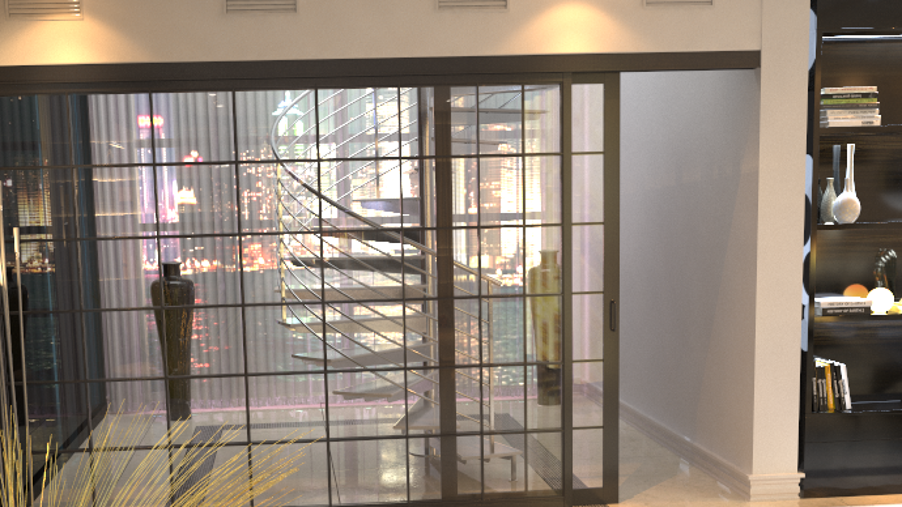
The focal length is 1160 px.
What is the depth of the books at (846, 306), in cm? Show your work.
Opposite edges: (814, 305), (871, 303)
Physical size ~ 29.4 cm
Size in pixels = sqrt((871 - 814)**2 + (305 - 303)**2) = 57 px
Depth = focal length * physical size / size in pixels = 1160 * 29.4 / 57 = 598.3 cm
